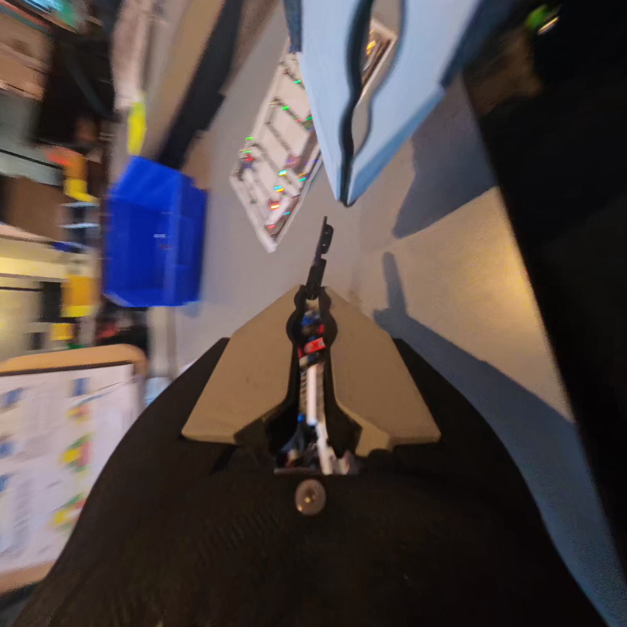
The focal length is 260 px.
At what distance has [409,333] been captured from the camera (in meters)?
0.17

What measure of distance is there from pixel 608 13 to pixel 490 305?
13.4 centimetres

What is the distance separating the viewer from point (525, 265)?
133 mm

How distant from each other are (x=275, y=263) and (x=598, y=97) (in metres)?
0.24

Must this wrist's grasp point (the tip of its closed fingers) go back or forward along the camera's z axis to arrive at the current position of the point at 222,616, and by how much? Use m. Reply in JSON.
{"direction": "back", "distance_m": 0.115}

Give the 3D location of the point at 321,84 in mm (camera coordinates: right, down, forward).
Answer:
(3, -95, 109)

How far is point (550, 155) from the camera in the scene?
128mm

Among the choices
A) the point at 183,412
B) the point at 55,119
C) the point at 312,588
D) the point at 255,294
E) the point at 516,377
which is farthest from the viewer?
the point at 55,119

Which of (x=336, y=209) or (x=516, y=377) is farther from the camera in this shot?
(x=336, y=209)

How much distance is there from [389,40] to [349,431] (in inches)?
10.52

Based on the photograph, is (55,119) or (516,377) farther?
(55,119)

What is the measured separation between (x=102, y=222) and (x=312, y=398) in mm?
1983

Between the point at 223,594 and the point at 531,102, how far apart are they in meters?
0.22

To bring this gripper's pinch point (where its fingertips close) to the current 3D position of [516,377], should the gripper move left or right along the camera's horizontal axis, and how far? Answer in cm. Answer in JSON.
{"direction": "right", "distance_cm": 10.3}

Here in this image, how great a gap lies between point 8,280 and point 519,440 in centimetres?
678.8

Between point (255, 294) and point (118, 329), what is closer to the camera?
point (255, 294)

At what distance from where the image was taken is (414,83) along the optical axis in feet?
0.32

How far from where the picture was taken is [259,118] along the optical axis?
1.051 feet

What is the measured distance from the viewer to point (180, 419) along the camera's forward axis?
6.8 centimetres

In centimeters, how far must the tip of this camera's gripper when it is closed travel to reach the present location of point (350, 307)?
4.5

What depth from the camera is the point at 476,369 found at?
0.15m

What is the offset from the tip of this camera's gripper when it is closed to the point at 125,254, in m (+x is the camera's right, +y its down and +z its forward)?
(-0.419, -0.117, 0.434)

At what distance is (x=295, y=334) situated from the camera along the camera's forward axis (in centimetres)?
10.2

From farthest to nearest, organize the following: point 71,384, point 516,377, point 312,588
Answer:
1. point 71,384
2. point 516,377
3. point 312,588

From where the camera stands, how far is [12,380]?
17.57 inches

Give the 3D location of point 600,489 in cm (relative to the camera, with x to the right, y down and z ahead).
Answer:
(12.1, 7.5, 11.1)

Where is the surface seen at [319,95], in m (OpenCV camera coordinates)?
(0.003, -0.093, 0.113)
